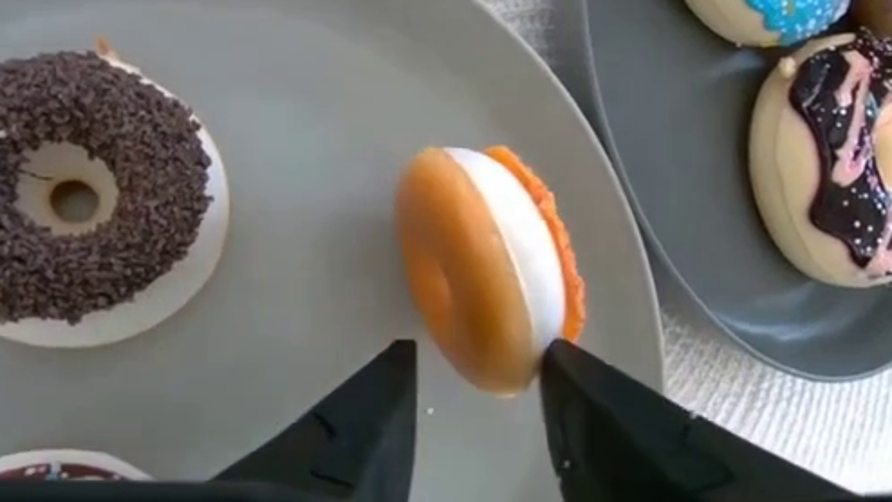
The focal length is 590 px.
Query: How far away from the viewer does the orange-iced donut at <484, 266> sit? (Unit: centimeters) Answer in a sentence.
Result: The camera is separated from the orange-iced donut at <484, 266> by 10.0 centimeters.
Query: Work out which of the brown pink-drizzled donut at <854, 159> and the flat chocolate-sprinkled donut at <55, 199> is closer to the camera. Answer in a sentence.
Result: The nearer to the camera, of the brown pink-drizzled donut at <854, 159> and the flat chocolate-sprinkled donut at <55, 199>, is the flat chocolate-sprinkled donut.
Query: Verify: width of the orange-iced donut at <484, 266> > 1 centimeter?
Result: Yes.
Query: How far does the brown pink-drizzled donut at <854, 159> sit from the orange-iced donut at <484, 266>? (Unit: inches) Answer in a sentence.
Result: The orange-iced donut at <484, 266> and the brown pink-drizzled donut at <854, 159> sit about 5.6 inches from each other.
